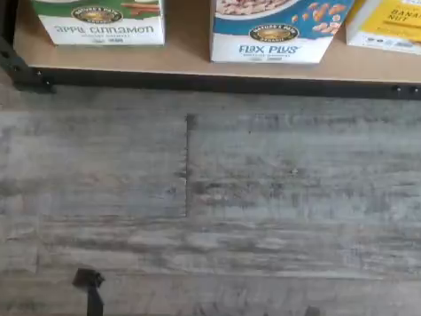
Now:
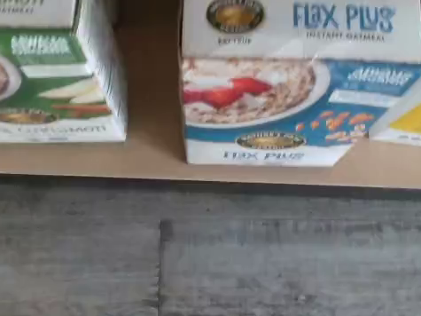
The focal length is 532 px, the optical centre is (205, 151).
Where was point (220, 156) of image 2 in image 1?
[236, 50]
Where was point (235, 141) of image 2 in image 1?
[248, 33]
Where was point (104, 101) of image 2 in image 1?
[157, 1]
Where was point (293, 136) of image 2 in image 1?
[290, 27]
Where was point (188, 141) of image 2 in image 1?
[214, 35]
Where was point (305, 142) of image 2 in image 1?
[298, 34]
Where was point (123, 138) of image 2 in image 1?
[163, 43]
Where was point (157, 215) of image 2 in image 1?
[184, 110]
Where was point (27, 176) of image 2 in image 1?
[90, 72]
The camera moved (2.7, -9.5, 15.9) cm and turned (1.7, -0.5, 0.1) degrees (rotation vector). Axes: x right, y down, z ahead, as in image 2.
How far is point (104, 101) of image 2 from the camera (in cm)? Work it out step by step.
Match in image 1: (157, 1)
Lens distortion: small
Without the rotation = (157, 1) rotated by (-1.7, 0.5, -0.1) degrees = (162, 18)
Disparity in y = 18 - 101 = -83 px
Pixels from centre = 18 - 151 = -133 px
Depth = (focal length × move down - pixels from centre × move ahead) / disparity = (532 × (-9.5) - (-133) × 15.9) / (-83) = (-5054 - (-2114.7)) / (-83) = -2939.3 / (-83) = 35.4 cm
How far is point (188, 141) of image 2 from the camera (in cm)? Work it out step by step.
Match in image 1: (214, 35)
Lens distortion: small
Without the rotation = (214, 35) rotated by (-1.7, 0.5, -0.1) degrees = (218, 51)
Disparity in y = 51 - 141 = -90 px
Pixels from centre = 51 - 151 = -100 px
Depth = (focal length × move down - pixels from centre × move ahead) / disparity = (532 × (-9.5) - (-100) × 15.9) / (-90) = (-5054 - (-1590)) / (-90) = -3464 / (-90) = 38.5 cm
